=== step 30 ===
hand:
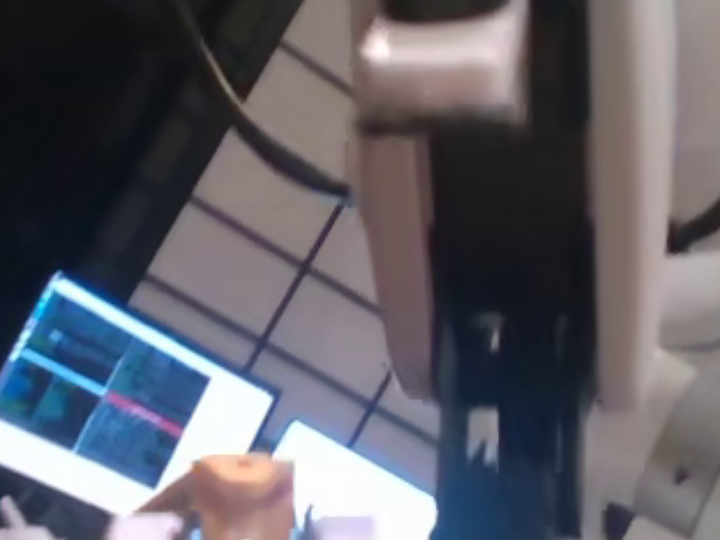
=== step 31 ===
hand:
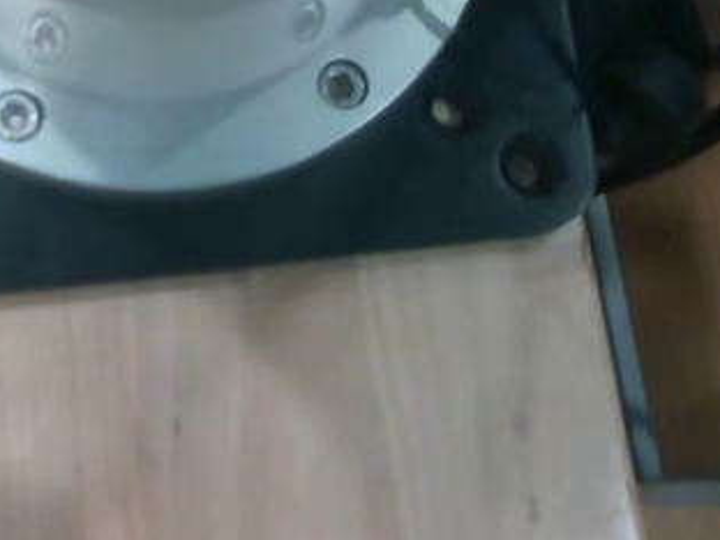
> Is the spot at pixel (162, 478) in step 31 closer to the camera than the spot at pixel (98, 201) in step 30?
Yes.
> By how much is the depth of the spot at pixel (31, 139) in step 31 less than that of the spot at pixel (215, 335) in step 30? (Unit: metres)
2.38
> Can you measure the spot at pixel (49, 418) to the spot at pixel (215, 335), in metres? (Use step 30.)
0.50
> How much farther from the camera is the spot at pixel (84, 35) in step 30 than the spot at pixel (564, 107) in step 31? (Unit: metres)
2.49
